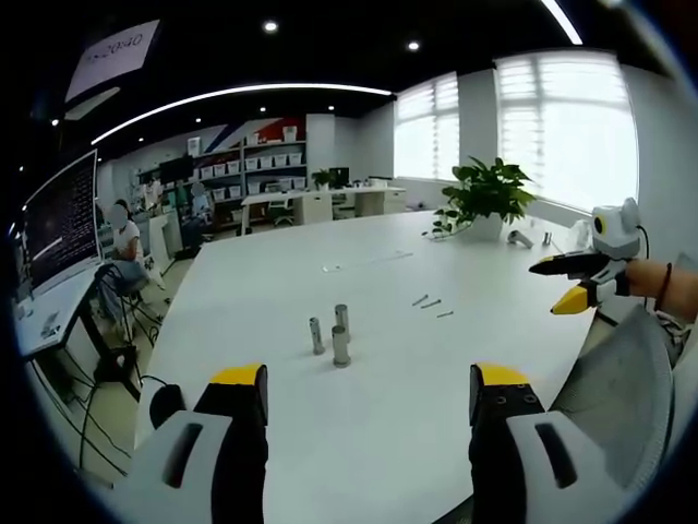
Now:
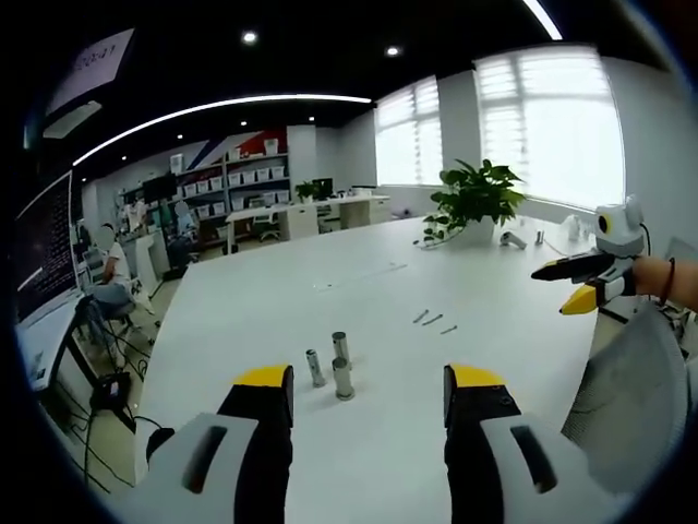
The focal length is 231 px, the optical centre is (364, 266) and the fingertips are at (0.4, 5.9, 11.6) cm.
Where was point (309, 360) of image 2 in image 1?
[312, 327]
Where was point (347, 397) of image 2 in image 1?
[343, 365]
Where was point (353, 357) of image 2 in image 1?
[352, 332]
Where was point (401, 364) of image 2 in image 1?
[398, 340]
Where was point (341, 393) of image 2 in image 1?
[338, 361]
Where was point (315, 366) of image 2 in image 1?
[317, 333]
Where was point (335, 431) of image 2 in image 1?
[328, 395]
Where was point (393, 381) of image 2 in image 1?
[388, 355]
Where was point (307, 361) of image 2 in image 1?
[309, 328]
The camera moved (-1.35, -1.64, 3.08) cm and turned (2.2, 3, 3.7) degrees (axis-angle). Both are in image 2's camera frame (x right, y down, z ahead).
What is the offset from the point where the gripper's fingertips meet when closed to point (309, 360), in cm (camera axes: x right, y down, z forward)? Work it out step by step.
Match in image 1: (312, 327)
Lens distortion: too large to triangulate
Depth ≈ 27.7 cm
Right of the camera ≈ -7.1 cm
Down from the camera ≈ 12.3 cm
From the fingertips = (right, down, depth) - fingertips = (-7.1, 12.3, 27.7) - (0.4, 5.9, 11.6) = (-7.5, 6.4, 16.1) cm
Would the fingertips close on that exact spot? no
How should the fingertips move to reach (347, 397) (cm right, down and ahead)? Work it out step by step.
Match in image 1: (343, 365)
Lens distortion: too large to triangulate
Depth ≈ 27.3 cm
Right of the camera ≈ -2.2 cm
Down from the camera ≈ 17.6 cm
From the fingertips = (right, down, depth) - fingertips = (-2.2, 17.6, 27.3) - (0.4, 5.9, 11.6) = (-2.6, 11.7, 15.7) cm
Would the fingertips close on that exact spot? no
